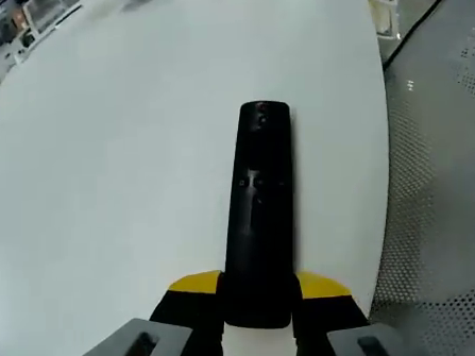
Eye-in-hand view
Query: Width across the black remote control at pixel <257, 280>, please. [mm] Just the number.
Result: 35
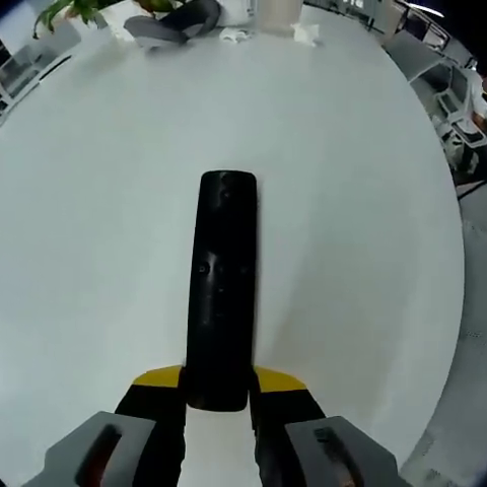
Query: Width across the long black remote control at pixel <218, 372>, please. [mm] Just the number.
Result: 36
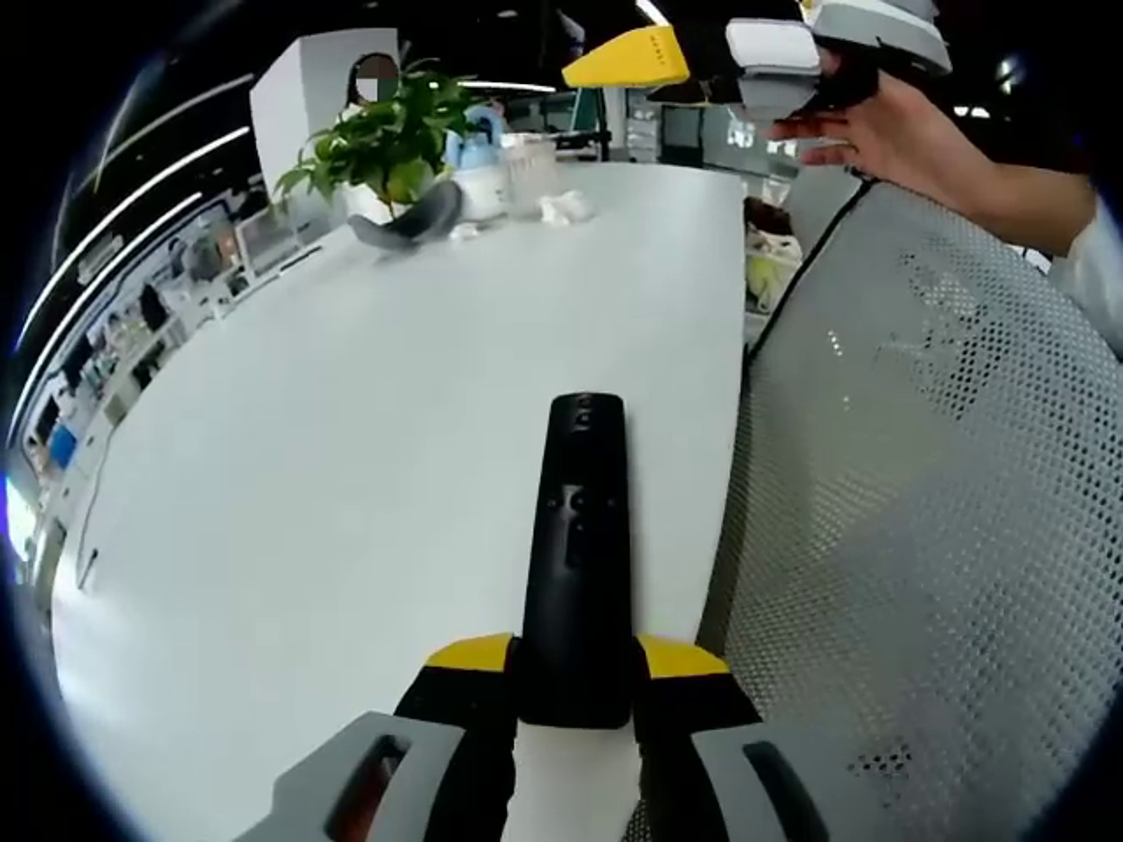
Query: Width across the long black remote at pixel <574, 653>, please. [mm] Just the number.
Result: 33
